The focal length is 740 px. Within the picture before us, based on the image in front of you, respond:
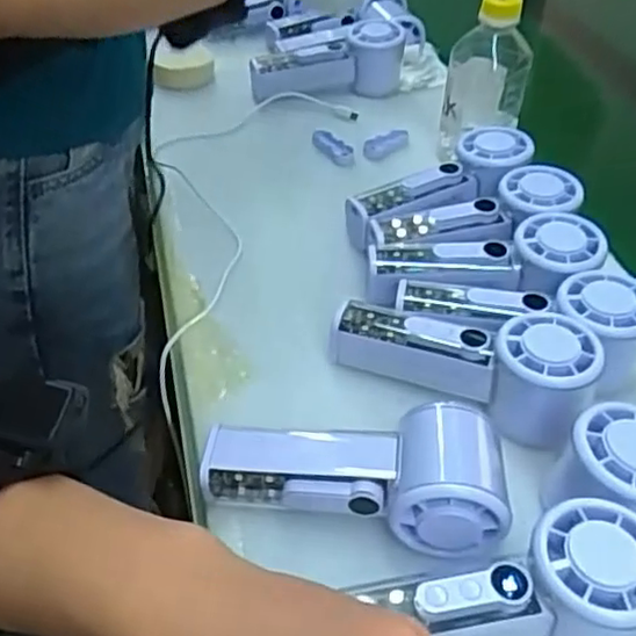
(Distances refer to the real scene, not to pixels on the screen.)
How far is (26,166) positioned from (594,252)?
37.6cm

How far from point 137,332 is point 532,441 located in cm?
32.5

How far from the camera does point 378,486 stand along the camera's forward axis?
379mm

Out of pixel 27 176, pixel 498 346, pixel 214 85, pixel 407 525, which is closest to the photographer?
pixel 407 525

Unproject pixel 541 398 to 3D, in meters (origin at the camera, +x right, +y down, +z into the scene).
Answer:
(0.127, 0.045, 0.434)

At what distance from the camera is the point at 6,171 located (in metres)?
0.476

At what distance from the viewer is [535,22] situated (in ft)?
3.939

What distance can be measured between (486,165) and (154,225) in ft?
0.853

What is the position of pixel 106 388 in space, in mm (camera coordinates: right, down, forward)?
(-179, 59, 625)

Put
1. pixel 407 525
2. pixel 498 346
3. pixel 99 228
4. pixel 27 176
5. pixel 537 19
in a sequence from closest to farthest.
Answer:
pixel 407 525
pixel 498 346
pixel 27 176
pixel 99 228
pixel 537 19

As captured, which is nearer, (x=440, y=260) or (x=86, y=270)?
(x=440, y=260)

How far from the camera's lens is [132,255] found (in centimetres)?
59.7

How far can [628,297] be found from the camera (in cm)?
45.0

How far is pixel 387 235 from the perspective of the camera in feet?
1.776

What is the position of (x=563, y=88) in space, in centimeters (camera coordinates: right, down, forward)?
(42.6, -40.0, 129.1)

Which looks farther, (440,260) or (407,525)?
(440,260)

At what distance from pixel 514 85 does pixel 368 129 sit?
0.462 feet

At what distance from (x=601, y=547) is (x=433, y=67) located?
1.892 ft

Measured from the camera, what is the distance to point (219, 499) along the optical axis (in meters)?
0.397

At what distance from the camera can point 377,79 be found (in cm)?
74.0

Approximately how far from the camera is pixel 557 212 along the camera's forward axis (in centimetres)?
51.5

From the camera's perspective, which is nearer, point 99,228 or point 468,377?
point 468,377

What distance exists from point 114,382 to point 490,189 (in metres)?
0.343
